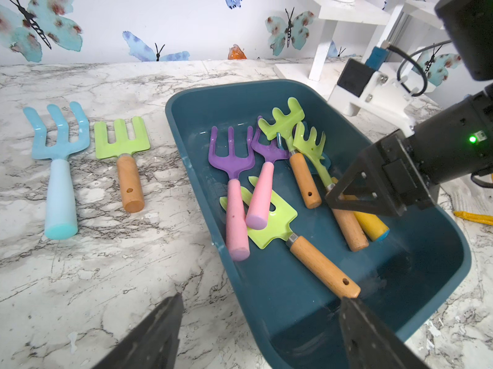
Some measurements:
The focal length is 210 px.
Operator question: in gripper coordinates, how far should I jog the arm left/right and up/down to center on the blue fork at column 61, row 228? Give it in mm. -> To center the blue fork at column 61, row 228 on the tool axis, the gripper moves 201 mm to the left and 41 mm down.
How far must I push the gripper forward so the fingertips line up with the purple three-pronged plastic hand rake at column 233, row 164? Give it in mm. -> Estimated 226 mm.
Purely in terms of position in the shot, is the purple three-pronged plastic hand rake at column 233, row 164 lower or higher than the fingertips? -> In the shot, the purple three-pronged plastic hand rake at column 233, row 164 appears higher than the fingertips.
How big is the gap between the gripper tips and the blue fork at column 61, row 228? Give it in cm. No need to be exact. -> 23 cm.
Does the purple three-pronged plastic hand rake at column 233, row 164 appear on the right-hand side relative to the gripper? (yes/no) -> No
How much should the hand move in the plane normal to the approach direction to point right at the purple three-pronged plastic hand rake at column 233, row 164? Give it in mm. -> Go 39 mm to the left and 22 mm down.
